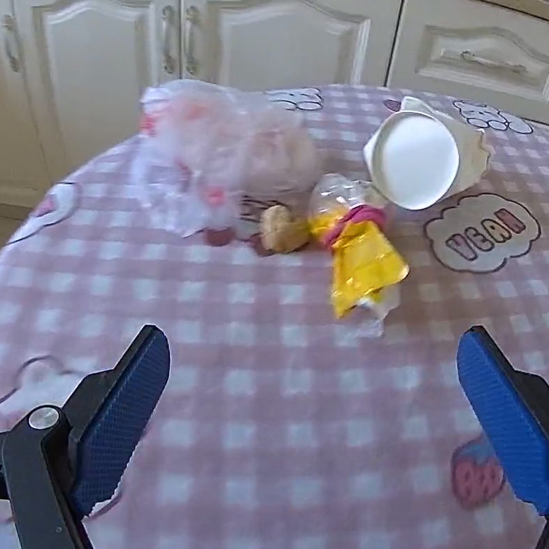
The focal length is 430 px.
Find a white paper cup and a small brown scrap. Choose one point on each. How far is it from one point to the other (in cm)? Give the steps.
White paper cup: pixel (418, 161), depth: about 23.2 cm
Small brown scrap: pixel (280, 229), depth: about 22.9 cm
Difference across the image: about 8.4 cm
Depth difference = 23.2 - 22.9 = 0.3 cm
Straight-line distance = sqrt(difference across the image^2 + depth difference^2) = sqrt(8.4^2 + 0.3^2) = 8.4 cm
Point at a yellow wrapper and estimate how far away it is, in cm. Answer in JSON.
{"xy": [362, 263], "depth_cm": 19.0}
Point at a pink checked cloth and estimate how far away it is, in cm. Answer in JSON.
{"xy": [243, 469], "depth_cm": 14.4}
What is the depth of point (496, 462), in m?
0.153
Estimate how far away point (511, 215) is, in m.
0.281
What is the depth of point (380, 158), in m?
0.237
